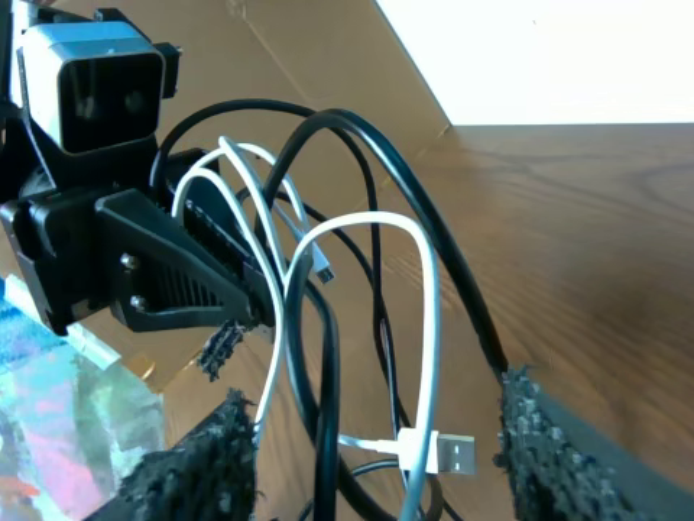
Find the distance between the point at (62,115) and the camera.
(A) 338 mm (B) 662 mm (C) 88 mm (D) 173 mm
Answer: D
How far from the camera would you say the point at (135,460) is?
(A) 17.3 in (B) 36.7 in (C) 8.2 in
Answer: B
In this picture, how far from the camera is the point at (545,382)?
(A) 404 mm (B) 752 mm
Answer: A
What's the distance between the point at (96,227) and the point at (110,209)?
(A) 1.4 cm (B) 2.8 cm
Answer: A
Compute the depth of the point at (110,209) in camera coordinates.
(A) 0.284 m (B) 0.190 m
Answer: B
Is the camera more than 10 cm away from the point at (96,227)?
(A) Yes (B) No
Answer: A
